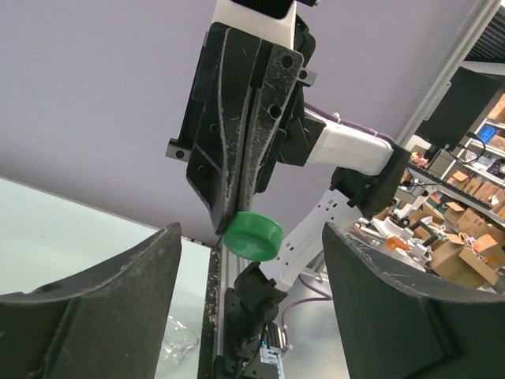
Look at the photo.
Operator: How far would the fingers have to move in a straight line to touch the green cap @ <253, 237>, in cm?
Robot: About 0.8 cm.
